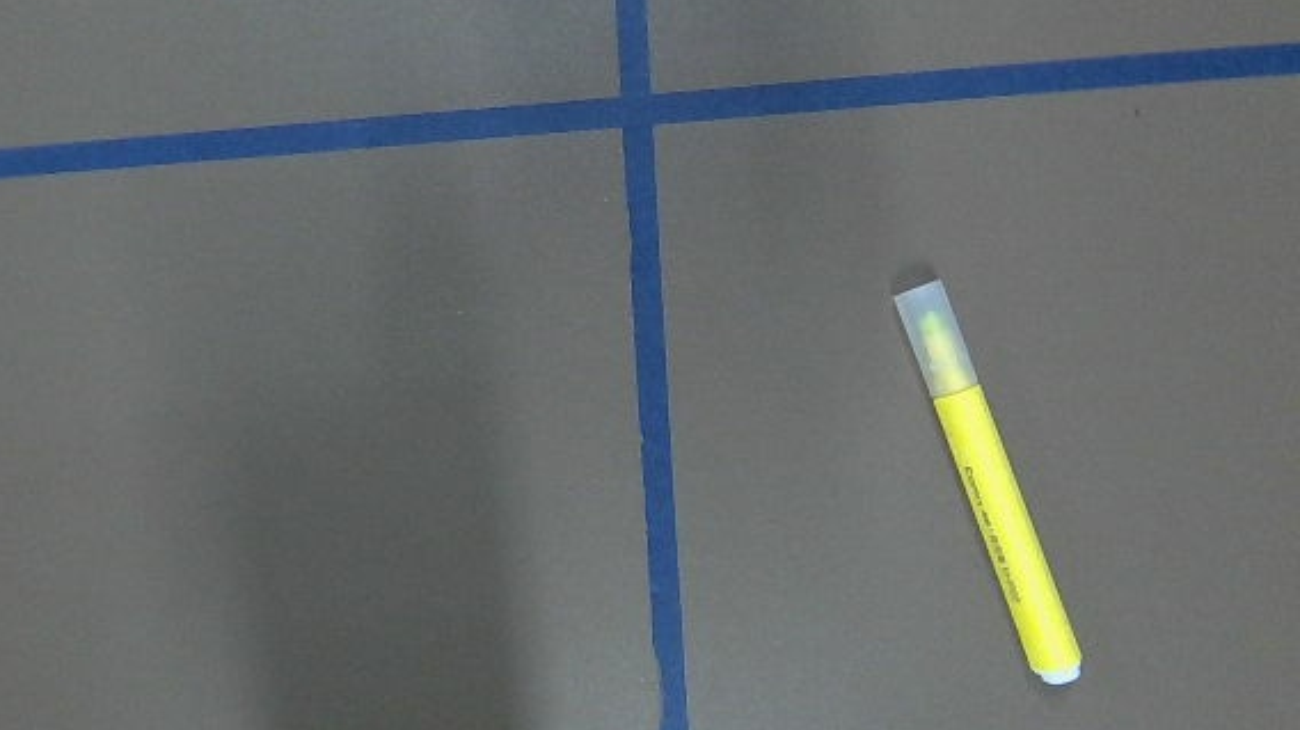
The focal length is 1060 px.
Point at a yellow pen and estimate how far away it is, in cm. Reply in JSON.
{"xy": [925, 312], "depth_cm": 33.8}
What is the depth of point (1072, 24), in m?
0.341
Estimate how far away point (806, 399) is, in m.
0.349
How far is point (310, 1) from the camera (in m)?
0.357
